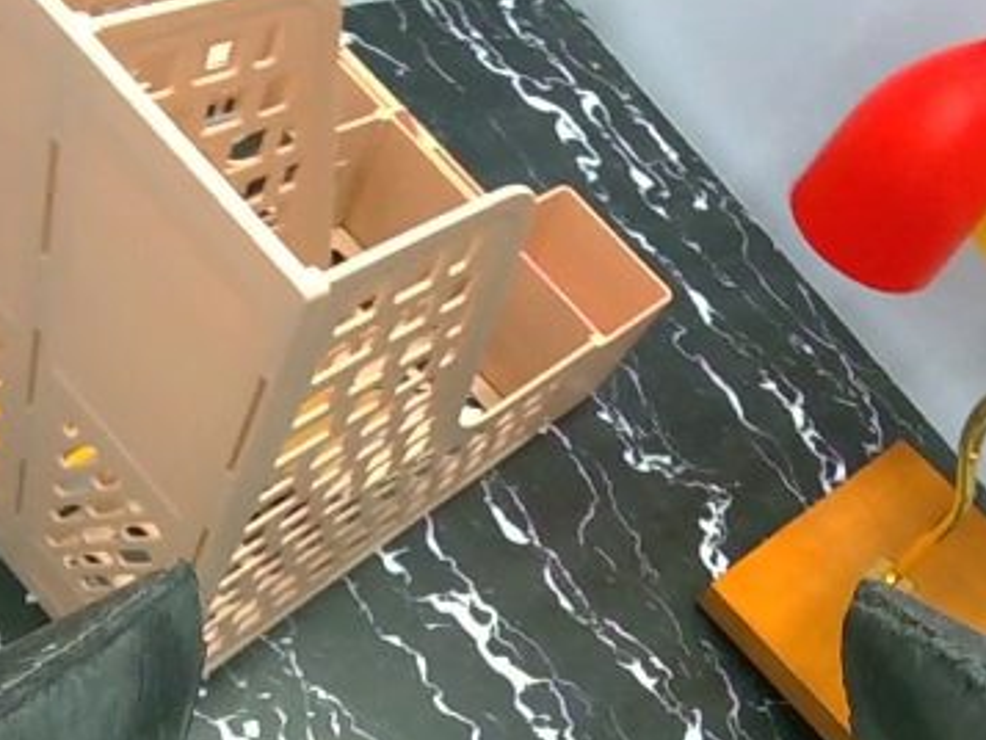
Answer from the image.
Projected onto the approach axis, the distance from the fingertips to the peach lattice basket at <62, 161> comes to 0.140 meters.
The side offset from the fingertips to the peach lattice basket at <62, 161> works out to 0.111 meters to the left.
